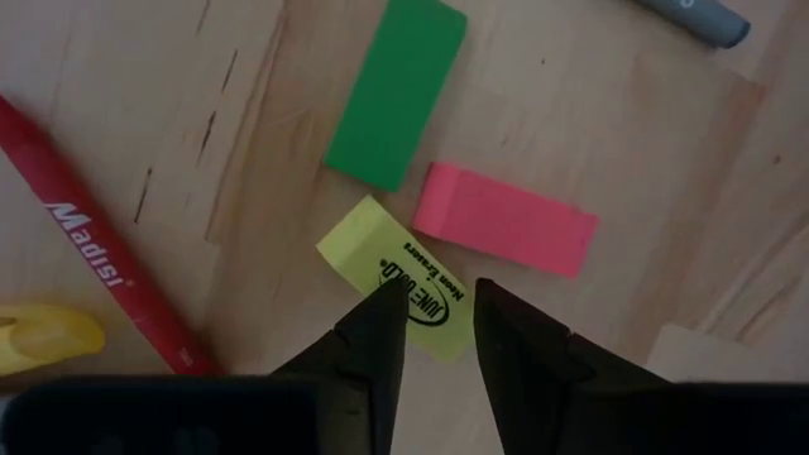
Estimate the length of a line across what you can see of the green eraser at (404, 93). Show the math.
Actual size ~ 1.9 cm
Opposite edges: (359, 74), (433, 105)
Apparent size = sqrt((433 - 359)**2 + (105 - 74)**2) = 80 px
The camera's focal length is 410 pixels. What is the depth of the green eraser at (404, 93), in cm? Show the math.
Depth = focal length * actual size / apparent size = 410 * 1.9 / 80 = 9.7 cm
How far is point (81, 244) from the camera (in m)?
0.090
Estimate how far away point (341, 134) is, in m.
0.099
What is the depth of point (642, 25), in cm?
11.1
